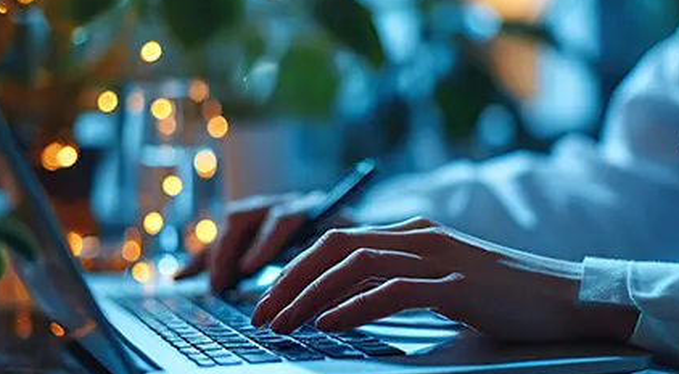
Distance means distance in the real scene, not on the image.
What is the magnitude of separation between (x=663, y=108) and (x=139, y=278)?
55cm

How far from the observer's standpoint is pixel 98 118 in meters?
1.17

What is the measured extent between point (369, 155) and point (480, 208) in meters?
0.79

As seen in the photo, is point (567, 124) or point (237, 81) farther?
point (567, 124)

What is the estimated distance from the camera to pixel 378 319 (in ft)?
2.20

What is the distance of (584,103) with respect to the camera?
259 centimetres

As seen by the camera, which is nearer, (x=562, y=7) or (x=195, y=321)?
(x=195, y=321)

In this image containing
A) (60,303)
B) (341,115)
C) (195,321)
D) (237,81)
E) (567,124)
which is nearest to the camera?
(60,303)

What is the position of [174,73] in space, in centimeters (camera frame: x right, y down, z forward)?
(-18, -13, 126)

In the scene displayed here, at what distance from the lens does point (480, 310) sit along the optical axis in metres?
0.64

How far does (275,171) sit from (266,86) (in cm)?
14

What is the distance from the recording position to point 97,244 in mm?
1160

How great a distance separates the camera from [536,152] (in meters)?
1.95

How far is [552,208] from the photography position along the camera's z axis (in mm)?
1130

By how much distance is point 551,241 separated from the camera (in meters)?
1.11

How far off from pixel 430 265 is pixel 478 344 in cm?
5

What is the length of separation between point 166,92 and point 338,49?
13.6 inches

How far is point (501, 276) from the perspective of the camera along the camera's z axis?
2.14 ft

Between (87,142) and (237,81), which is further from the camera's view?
(237,81)

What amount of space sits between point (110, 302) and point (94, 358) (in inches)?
7.4

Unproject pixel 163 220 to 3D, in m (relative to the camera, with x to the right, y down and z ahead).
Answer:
(-0.17, 0.03, 1.10)

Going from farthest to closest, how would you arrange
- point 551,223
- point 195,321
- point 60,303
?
point 551,223, point 195,321, point 60,303

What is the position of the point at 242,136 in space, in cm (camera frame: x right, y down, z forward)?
(-12, -6, 136)
